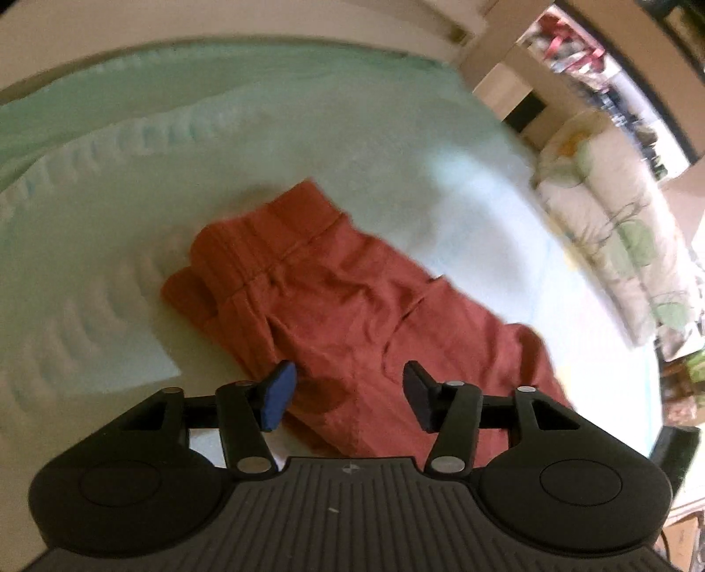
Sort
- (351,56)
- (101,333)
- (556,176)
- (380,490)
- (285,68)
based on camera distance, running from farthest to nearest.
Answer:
1. (556,176)
2. (351,56)
3. (285,68)
4. (101,333)
5. (380,490)

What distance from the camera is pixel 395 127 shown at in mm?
533

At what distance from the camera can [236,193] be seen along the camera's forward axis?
30.2 cm

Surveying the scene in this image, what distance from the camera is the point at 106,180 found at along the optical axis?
0.228m

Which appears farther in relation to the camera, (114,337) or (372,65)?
(372,65)

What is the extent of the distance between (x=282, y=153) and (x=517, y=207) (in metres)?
0.504

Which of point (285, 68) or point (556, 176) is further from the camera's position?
point (556, 176)

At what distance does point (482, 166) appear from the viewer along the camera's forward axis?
24.95 inches

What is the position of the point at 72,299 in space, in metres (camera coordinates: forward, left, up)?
(0.181, 0.209, -0.003)

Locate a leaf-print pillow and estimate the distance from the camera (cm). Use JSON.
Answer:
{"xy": [617, 229], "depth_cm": 59.2}

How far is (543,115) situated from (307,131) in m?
0.932

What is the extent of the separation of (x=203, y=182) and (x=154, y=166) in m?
0.055

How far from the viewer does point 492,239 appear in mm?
503

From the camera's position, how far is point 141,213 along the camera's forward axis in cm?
24.0

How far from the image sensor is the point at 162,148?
27.3cm

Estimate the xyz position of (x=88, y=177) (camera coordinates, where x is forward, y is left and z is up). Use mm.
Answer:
(216, 241, 108)

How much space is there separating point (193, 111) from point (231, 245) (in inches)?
9.94

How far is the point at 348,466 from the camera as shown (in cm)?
6.2
